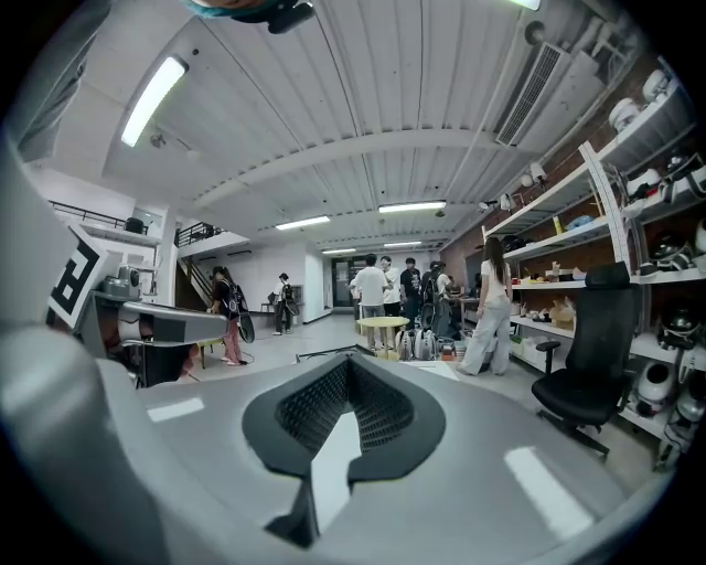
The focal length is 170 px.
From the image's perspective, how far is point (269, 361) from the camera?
2404 millimetres

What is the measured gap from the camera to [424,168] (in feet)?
7.466

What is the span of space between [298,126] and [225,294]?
8.034ft

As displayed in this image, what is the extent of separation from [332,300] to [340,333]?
215.1cm

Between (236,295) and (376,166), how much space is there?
2925 millimetres

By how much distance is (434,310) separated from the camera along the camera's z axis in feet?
9.492

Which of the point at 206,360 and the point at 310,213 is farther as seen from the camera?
the point at 310,213

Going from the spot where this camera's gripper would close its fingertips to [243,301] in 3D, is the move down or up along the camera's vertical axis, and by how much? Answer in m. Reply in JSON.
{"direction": "down", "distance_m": 0.362}

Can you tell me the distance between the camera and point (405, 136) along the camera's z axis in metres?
1.594

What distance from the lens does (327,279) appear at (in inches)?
244.46

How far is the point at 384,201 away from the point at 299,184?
1796mm

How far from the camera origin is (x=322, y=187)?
9.230ft

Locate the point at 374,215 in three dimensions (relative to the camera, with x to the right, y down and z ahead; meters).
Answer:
(0.583, -1.511, 4.056)

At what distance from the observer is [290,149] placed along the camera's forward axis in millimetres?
1860

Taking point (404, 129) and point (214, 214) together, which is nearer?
point (404, 129)

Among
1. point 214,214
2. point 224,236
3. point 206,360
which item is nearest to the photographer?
point 206,360

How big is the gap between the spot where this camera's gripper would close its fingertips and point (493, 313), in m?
2.076

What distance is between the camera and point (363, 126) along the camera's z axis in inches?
61.37

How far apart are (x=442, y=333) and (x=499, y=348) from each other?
4.631 feet

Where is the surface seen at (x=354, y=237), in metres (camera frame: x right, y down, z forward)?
(0.111, -1.313, 5.726)

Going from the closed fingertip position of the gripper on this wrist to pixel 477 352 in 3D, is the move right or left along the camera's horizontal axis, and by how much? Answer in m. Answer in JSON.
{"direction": "right", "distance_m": 1.450}

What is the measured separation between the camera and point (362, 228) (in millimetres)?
4991

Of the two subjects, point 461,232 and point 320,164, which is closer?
point 320,164

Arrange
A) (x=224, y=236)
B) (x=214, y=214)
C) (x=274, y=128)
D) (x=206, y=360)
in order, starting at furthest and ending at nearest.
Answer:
(x=224, y=236) > (x=214, y=214) > (x=206, y=360) > (x=274, y=128)

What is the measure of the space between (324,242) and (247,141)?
4.363 m

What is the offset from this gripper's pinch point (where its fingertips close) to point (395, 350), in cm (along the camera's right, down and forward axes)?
(57.9, 92.4, 190.9)

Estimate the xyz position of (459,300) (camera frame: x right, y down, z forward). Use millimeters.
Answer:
(2460, 580, 3381)
